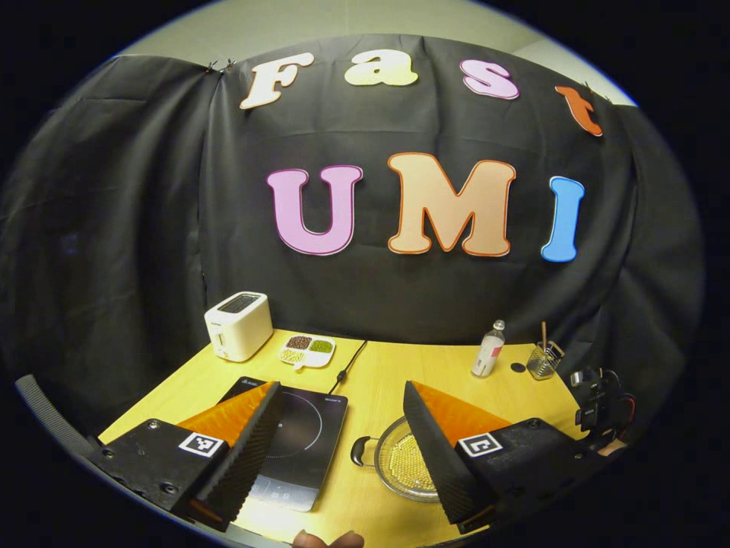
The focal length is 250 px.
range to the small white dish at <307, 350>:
673 mm.
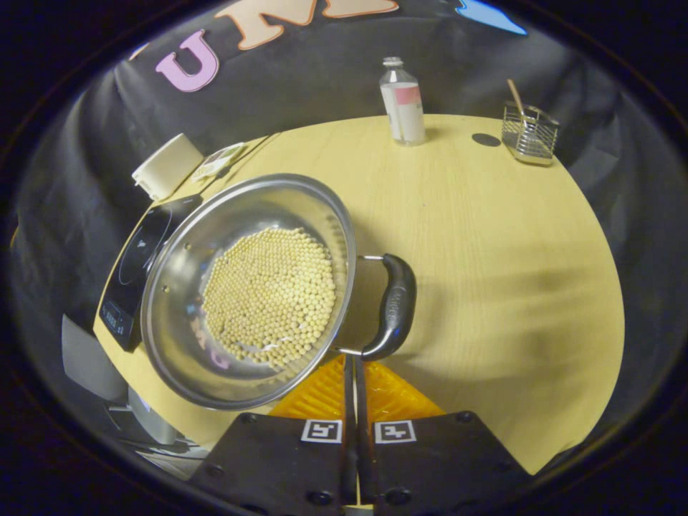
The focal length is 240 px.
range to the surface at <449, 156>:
339 mm.
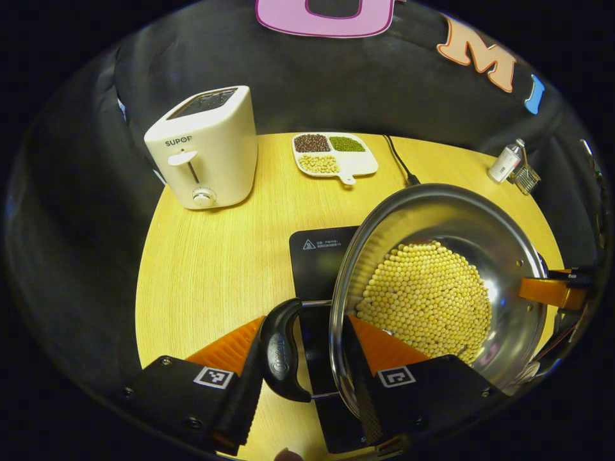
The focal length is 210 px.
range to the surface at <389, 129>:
436 mm.
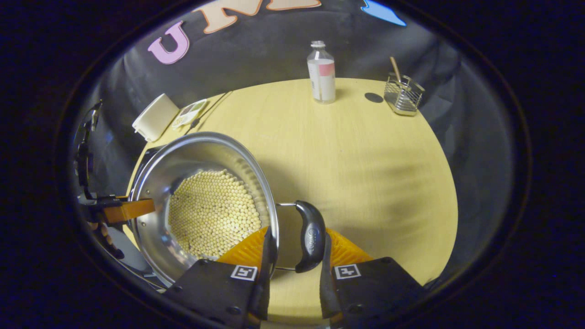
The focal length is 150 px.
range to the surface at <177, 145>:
188 mm.
